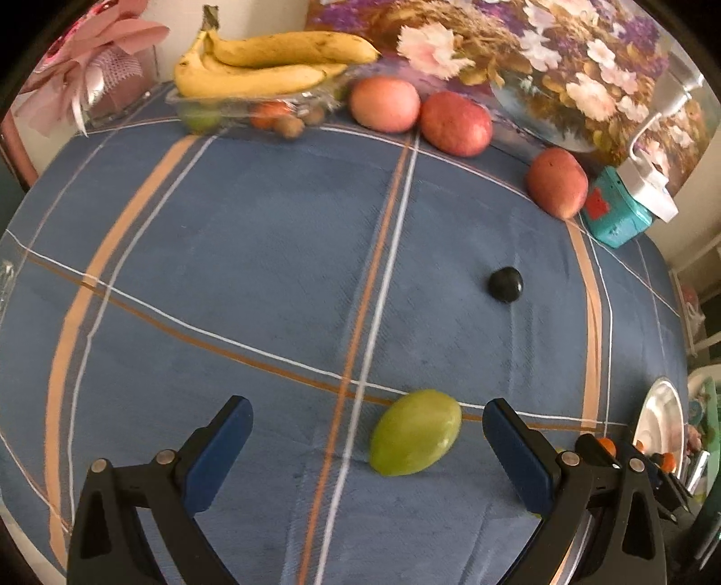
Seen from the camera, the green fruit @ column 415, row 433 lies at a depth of 12.0cm.
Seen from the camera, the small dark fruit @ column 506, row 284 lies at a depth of 17.9cm.
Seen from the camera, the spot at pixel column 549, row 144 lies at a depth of 24.7cm.
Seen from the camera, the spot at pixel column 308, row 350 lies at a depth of 15.7cm.
